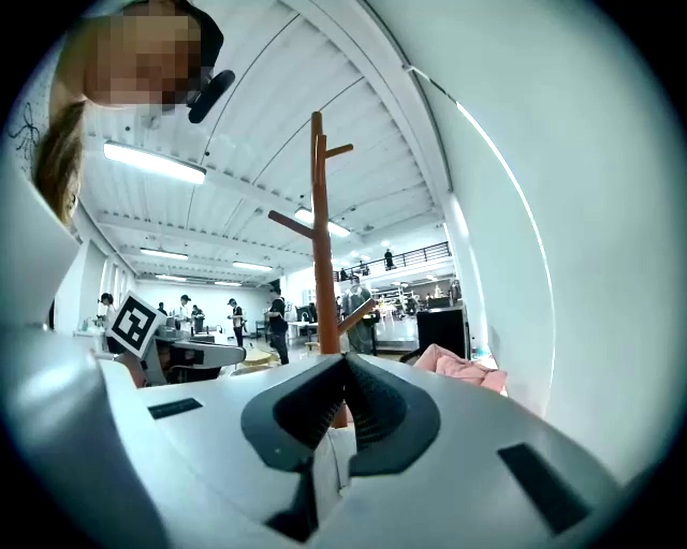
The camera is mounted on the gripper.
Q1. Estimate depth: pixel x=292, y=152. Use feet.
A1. about 5.1 feet

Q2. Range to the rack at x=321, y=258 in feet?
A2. about 0.9 feet

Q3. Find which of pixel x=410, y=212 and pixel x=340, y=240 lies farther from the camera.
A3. pixel x=340, y=240

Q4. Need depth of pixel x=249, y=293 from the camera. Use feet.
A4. about 15.5 feet

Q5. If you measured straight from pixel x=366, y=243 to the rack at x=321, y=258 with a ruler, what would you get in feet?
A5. about 12.4 feet

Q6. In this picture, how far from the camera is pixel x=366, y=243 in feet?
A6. about 12.9 feet

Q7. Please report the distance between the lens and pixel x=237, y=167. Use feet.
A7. about 5.1 feet

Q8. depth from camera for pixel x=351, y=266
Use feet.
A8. about 15.8 feet

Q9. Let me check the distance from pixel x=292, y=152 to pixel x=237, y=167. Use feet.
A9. about 2.4 feet

